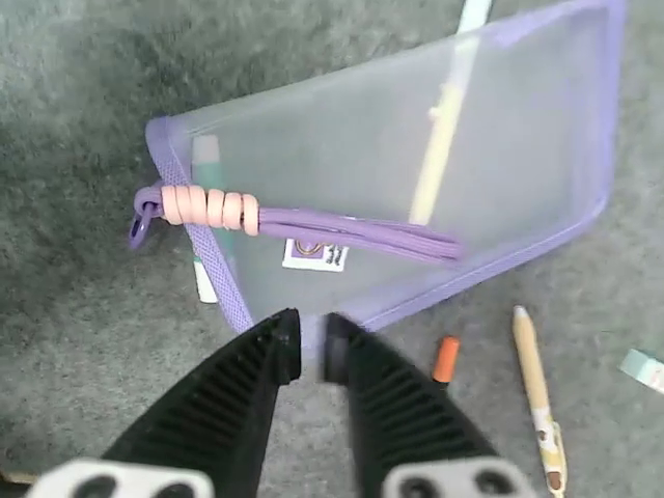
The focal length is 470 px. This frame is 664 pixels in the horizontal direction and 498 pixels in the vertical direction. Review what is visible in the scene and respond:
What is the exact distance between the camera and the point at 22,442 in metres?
0.250

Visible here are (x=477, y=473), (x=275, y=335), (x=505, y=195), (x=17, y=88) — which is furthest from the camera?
(x=505, y=195)

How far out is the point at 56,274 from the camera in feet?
0.763

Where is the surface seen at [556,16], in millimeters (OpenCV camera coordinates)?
(110, -120, 241)

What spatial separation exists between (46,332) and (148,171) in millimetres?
98

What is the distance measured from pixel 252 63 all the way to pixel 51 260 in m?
0.138

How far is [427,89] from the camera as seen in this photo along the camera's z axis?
0.778ft

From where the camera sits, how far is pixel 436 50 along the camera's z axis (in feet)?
0.770

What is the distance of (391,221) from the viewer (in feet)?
0.820

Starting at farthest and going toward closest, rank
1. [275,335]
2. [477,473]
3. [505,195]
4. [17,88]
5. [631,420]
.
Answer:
[631,420], [505,195], [17,88], [275,335], [477,473]

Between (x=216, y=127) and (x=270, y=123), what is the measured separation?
26 millimetres

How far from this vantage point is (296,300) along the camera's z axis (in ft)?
0.803

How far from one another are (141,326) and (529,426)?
0.238 metres

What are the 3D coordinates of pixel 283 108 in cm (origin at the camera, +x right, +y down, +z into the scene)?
(-2.8, -6.9, 22.8)

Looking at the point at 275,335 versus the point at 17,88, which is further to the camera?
the point at 17,88

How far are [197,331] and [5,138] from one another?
0.127 m

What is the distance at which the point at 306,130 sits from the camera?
22.9 cm

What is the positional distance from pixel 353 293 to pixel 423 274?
42mm

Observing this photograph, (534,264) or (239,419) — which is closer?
(239,419)

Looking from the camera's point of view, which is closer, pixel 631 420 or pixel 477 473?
pixel 477 473

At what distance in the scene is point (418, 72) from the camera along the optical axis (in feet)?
0.772

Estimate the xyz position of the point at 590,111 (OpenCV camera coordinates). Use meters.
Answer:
(0.135, -0.075, 0.255)

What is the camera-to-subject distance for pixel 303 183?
23.3 centimetres
